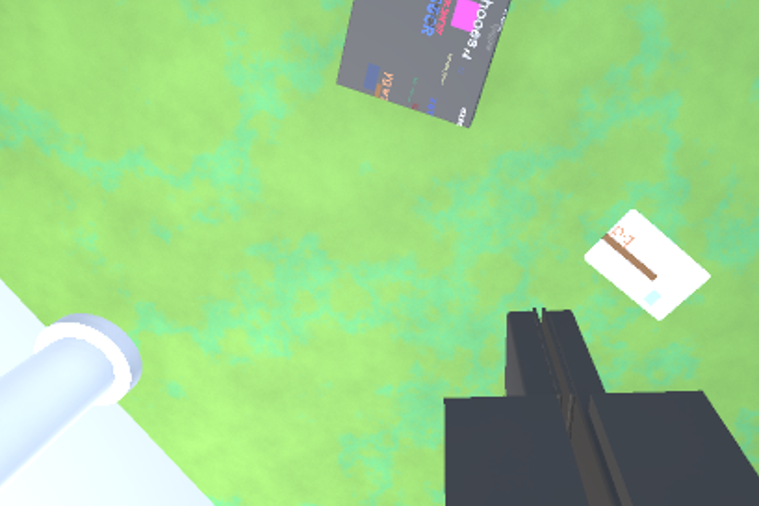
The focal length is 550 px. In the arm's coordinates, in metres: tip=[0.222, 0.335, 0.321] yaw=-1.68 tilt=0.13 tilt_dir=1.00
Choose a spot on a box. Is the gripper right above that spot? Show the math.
Box: at (425, 19)
Where the gripper would land: (517, 110)
Error right in the image ≈ -0.057 m
Error up in the image ≈ 0.060 m
Image right, in the arm's axes = (cos(yaw), sin(yaw)) = (cos(-1.68), sin(-1.68)) = (-0.109, -0.994)
Image up, in the arm's axes = (-sin(yaw), cos(yaw)) = (0.994, -0.109)
Move = error right · image right + error up · image up = -0.057 · (-0.109, -0.994) + 0.060 · (0.994, -0.109) = (0.066, 0.050) m
Goal = tip + move = (0.222, 0.335) + (0.066, 0.050) = (0.288, 0.385) m
Length of the move = √(0.066² + 0.050²) = 0.083 m
Lined up (within 0.02 m)? 0.083 ≥ 0.02, so no
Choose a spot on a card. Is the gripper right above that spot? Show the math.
Card: at (646, 265)
Where the gripper would land: (517, 110)
Error right in the image ≈ 0.105 m
Error up in the image ≈ -0.119 m
Image right, in the arm's axes = (cos(yaw), sin(yaw)) = (cos(-1.68), sin(-1.68)) = (-0.109, -0.994)
Image up, in the arm's axes = (-sin(yaw), cos(yaw)) = (0.994, -0.109)
Move = error right · image right + error up · image up = 0.105 · (-0.109, -0.994) + (-0.119) · (0.994, -0.109) = (-0.130, -0.091) m
Goal = tip + move = (0.222, 0.335) + (-0.130, -0.091) = (0.092, 0.244) m
Length of the move = √((-0.130)² + (-0.091)²) = 0.159 m
Lined up (within 0.02 m)? 0.159 ≥ 0.02, so no
